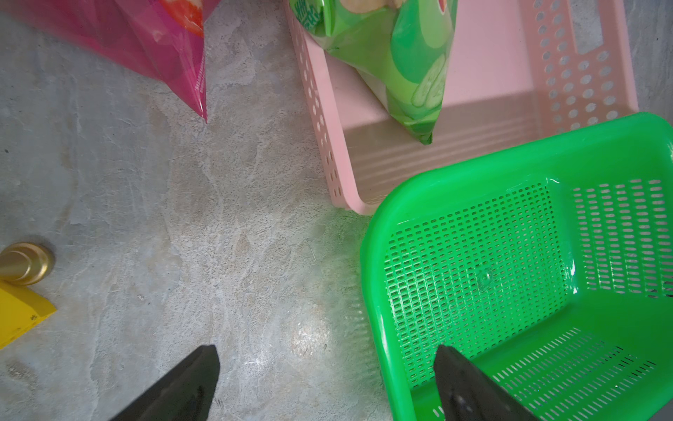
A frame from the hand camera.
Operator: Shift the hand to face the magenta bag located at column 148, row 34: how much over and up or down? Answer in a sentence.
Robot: Jog 10 cm to the left and 11 cm up.
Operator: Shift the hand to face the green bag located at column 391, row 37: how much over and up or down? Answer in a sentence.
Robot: Jog 3 cm to the right and 11 cm up.
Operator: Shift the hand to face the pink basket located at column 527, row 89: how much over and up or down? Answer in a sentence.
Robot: Jog 26 cm to the right and 9 cm up.
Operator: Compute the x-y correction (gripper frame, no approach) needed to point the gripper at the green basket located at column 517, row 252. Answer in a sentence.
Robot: The sideways and vertical offset from the gripper's axis to the green basket located at column 517, row 252 is 24 cm to the right and 8 cm down.
